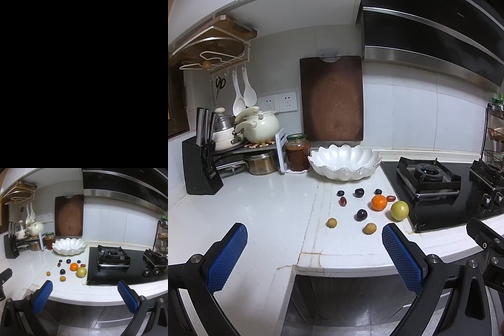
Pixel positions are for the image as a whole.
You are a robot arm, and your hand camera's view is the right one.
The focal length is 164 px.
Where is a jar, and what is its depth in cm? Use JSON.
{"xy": [297, 152], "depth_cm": 63.2}
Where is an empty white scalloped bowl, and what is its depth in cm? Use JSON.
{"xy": [344, 162], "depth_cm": 71.0}
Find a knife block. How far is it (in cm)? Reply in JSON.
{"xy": [201, 167], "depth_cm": 49.1}
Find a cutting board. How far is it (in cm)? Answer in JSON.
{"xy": [333, 99], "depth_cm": 64.3}
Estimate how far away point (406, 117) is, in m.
0.649
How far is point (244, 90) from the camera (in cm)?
59.8
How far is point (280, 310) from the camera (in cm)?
19.5
